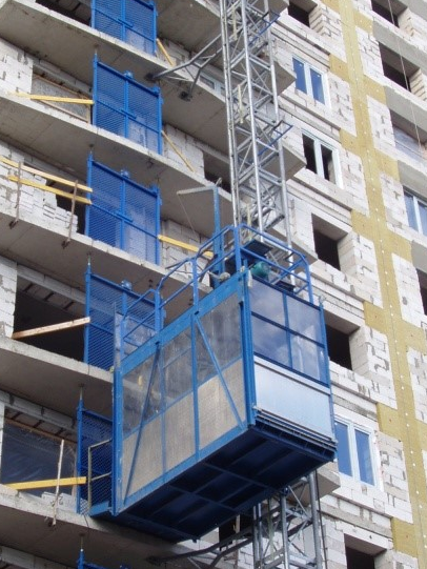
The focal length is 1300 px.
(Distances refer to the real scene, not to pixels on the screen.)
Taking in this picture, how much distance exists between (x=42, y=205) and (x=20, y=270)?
1554 mm

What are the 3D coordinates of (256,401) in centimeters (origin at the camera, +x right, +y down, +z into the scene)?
(70, 191, 2128)

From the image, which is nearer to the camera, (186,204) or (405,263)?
(186,204)

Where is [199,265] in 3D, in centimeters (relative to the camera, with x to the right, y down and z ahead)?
(-32, -42, 2885)

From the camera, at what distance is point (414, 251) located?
36146mm

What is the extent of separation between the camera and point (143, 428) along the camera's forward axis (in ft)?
74.7

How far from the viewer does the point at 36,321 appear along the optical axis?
2767 centimetres

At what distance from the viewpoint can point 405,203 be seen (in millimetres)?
37305

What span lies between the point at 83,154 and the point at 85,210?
1252 millimetres

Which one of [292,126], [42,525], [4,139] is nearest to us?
[42,525]

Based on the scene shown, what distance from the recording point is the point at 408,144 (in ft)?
131

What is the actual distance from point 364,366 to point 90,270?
9.26 meters

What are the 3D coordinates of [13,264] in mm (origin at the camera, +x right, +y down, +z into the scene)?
(-3841, -383, 24794)

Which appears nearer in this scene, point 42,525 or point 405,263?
point 42,525

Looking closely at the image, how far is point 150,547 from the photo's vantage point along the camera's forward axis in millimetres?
22694

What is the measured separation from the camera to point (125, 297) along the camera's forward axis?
25409 mm

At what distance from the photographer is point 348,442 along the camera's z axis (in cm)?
2992

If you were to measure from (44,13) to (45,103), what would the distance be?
1909 millimetres

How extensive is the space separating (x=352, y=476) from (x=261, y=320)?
26.6ft

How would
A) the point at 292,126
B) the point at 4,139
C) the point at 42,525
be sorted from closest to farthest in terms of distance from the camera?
the point at 42,525 → the point at 4,139 → the point at 292,126

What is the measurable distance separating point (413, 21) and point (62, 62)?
60.3 feet

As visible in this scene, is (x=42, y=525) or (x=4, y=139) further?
(x=4, y=139)

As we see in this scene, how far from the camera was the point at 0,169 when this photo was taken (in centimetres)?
2590
